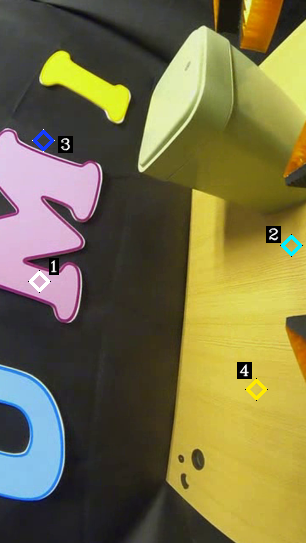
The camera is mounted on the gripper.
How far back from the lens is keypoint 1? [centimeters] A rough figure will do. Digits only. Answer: 48
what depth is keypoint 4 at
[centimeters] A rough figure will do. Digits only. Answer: 42
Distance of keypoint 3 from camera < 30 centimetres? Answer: No.
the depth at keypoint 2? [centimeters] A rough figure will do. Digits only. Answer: 41
